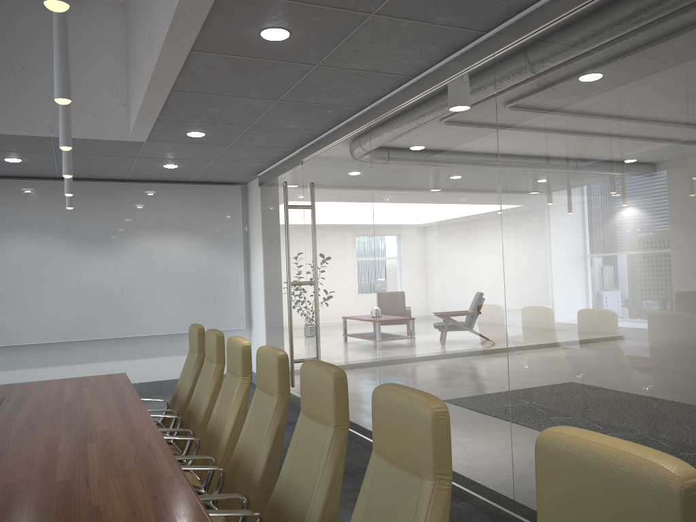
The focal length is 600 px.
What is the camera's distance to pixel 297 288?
27.1ft

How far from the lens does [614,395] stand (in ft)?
11.2

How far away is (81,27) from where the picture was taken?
6.72m

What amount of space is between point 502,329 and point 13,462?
10.3 feet

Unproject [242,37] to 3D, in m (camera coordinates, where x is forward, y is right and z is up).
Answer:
(4.21, -0.73, 1.56)

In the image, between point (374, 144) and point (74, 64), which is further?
point (74, 64)

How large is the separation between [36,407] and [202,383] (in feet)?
4.08

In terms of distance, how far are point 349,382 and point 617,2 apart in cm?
466

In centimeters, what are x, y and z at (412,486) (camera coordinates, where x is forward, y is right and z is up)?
(197, 21, -74)

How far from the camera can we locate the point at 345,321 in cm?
681

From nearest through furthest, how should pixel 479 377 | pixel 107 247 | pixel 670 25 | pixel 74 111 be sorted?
pixel 670 25 → pixel 479 377 → pixel 74 111 → pixel 107 247

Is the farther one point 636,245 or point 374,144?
point 374,144

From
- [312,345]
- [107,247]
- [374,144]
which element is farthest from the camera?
[107,247]

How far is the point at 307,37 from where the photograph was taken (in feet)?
14.0

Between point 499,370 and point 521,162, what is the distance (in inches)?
58.4

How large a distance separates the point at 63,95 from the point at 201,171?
6727 mm

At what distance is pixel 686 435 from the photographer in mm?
3026

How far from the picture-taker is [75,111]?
6661 mm

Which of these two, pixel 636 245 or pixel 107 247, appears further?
pixel 107 247

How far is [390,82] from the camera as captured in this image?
533 cm

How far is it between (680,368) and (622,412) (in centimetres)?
47

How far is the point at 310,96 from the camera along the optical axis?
5662 millimetres

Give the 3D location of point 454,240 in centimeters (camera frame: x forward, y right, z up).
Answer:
(482, 85, 17)
